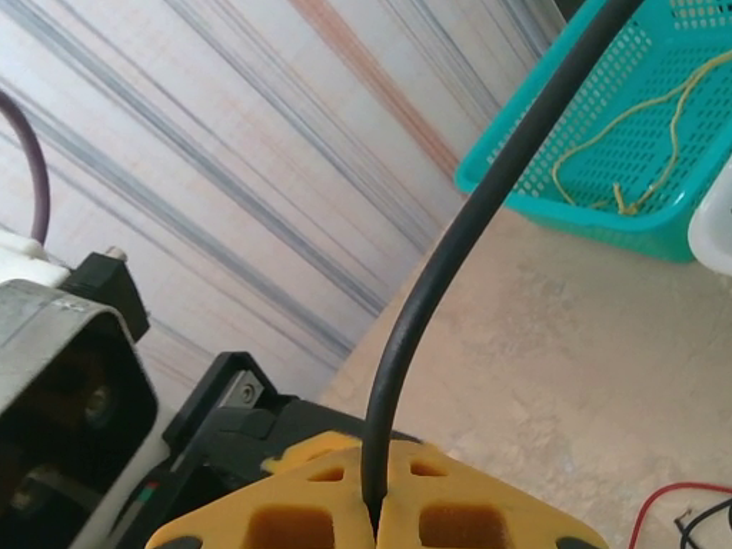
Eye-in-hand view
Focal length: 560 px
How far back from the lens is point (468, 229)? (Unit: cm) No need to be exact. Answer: 7
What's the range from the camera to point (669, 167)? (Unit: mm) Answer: 525
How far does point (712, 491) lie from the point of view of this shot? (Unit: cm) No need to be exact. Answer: 37
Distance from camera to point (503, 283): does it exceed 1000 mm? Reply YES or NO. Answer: NO.
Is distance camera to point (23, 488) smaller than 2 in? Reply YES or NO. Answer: NO.
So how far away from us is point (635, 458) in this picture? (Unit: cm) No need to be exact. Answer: 42
